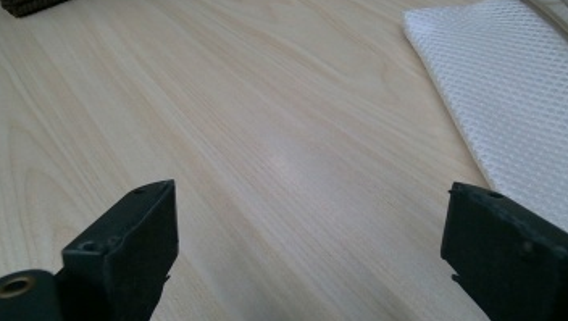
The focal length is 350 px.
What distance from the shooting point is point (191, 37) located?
23.3 cm

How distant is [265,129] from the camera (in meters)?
0.177

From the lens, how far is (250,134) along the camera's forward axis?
176 millimetres

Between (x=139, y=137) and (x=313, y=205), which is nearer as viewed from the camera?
(x=313, y=205)

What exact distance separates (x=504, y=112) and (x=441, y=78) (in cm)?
3.4

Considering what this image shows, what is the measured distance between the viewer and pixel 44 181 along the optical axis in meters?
0.167

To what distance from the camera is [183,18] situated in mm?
249

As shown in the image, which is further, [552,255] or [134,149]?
[134,149]

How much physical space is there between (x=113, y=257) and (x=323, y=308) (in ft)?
0.277

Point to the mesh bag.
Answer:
(530, 116)

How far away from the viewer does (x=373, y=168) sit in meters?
0.158

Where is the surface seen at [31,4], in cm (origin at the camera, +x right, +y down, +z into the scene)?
(-19.2, -11.9, 26.5)

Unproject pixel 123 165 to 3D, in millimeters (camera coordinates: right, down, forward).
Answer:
(-79, 2, 170)

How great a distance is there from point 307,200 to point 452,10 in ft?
0.497

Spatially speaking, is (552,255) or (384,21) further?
(384,21)

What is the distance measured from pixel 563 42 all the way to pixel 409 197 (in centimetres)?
11.5

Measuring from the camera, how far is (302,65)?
20.6cm

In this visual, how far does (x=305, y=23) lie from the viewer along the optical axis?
0.232 metres
